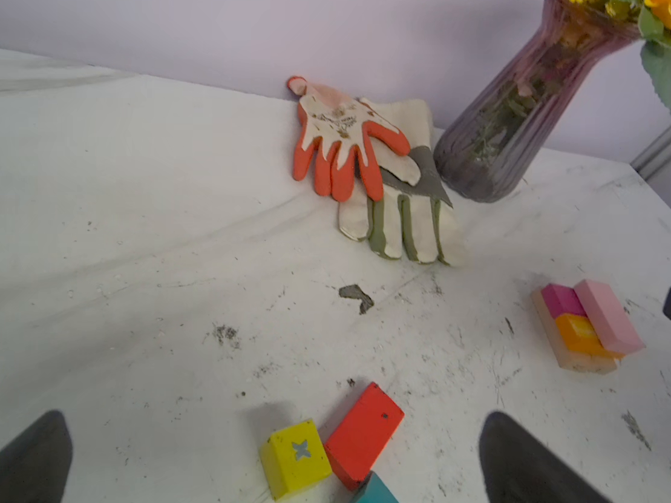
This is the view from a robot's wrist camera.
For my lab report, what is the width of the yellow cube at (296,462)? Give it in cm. 3.7
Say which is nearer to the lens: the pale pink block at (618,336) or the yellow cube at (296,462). yellow cube
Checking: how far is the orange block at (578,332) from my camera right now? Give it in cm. 36.3
